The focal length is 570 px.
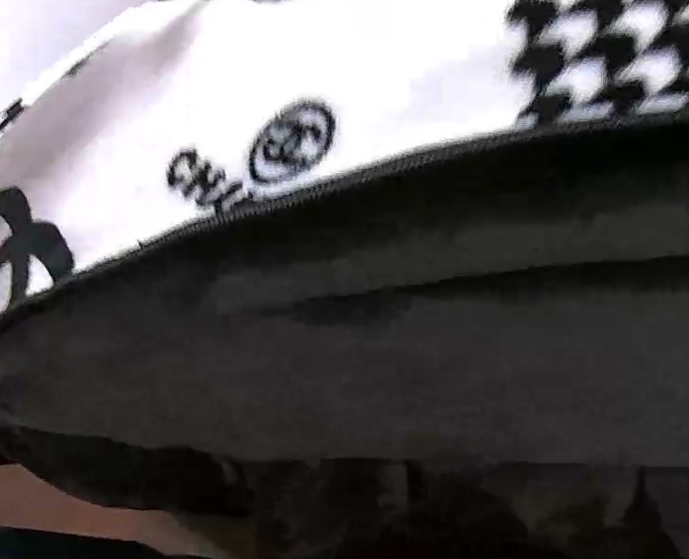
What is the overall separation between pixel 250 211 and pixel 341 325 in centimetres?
4.9

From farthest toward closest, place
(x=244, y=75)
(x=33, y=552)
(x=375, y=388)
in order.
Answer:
(x=33, y=552)
(x=375, y=388)
(x=244, y=75)

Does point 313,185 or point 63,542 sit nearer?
point 313,185

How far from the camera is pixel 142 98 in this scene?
19.1cm

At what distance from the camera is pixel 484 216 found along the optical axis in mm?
130

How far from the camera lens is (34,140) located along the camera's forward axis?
231 millimetres

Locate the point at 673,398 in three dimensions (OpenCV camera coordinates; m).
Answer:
(0.100, 0.032, 0.151)

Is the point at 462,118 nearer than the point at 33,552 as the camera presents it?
Yes

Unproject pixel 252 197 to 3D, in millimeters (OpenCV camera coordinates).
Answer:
(-24, -23, 151)

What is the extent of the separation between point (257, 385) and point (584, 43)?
6.57 inches

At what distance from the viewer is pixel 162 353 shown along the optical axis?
21.2 centimetres

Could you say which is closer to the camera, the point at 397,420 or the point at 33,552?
the point at 397,420

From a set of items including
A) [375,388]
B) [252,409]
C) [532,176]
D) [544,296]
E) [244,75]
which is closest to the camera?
[532,176]

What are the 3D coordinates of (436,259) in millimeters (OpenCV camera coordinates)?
(23, -5, 141)

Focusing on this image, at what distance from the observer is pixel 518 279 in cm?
14.3

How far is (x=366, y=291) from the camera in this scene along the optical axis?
0.157 meters

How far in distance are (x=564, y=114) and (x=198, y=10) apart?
0.160 m

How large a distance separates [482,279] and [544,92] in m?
0.052

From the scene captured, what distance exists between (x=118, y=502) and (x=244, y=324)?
35.0cm

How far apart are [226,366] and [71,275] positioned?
0.227 feet

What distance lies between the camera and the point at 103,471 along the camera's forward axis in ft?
1.322

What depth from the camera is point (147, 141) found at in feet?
0.591

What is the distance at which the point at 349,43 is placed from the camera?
151mm
